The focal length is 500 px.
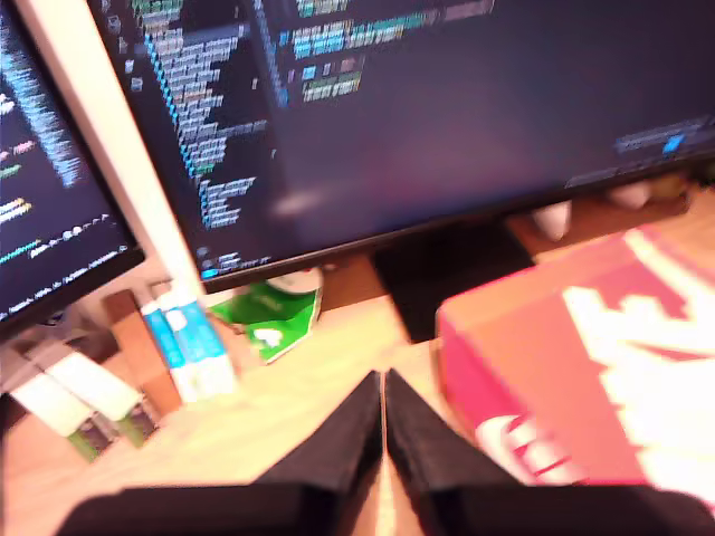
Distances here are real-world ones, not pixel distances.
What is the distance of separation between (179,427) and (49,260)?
0.632 feet

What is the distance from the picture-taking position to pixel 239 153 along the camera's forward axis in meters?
0.41

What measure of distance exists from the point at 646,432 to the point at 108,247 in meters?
0.46

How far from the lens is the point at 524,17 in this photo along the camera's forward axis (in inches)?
15.70

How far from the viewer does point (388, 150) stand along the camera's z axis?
435mm

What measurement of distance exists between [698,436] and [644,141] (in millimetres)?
306

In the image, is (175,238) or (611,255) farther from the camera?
(175,238)

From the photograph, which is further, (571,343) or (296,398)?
(296,398)

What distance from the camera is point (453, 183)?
47.1 cm

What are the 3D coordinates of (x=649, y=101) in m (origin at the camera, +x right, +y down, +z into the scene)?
(0.261, -0.166, 0.475)

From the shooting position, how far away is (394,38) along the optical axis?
38.4 cm

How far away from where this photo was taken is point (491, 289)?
428 millimetres

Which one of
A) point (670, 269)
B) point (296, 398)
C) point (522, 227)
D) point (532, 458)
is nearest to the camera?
point (532, 458)

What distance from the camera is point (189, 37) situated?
35.1 centimetres

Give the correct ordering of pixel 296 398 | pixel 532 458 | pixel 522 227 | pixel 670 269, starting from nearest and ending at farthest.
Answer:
pixel 532 458, pixel 670 269, pixel 296 398, pixel 522 227

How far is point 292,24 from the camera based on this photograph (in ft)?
1.19

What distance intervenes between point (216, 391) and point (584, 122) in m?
0.44

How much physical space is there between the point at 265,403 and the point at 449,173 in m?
0.29

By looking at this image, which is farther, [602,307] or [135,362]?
[135,362]

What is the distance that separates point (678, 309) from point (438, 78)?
263mm

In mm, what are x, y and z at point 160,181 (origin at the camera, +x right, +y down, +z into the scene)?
(-167, -77, 403)

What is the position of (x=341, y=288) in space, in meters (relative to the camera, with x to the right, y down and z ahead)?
(-0.036, 0.013, 0.625)

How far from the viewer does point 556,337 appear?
386 mm
